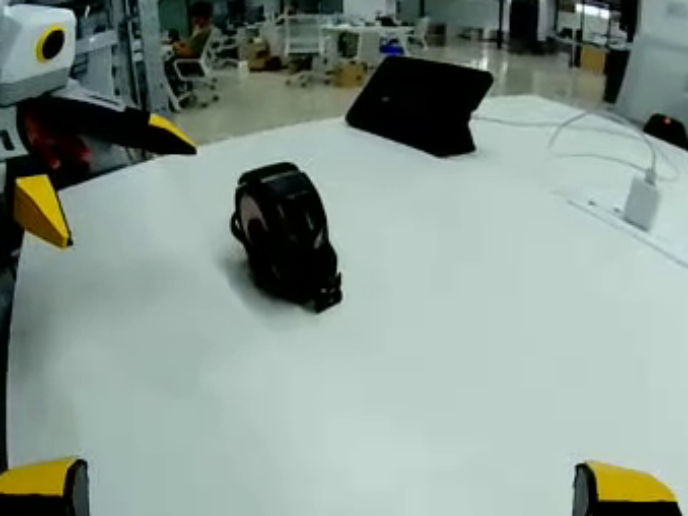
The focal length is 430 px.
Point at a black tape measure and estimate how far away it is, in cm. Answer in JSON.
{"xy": [279, 220], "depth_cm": 28.6}
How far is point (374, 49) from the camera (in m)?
4.545
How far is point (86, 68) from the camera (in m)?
0.947
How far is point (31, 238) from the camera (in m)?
0.421
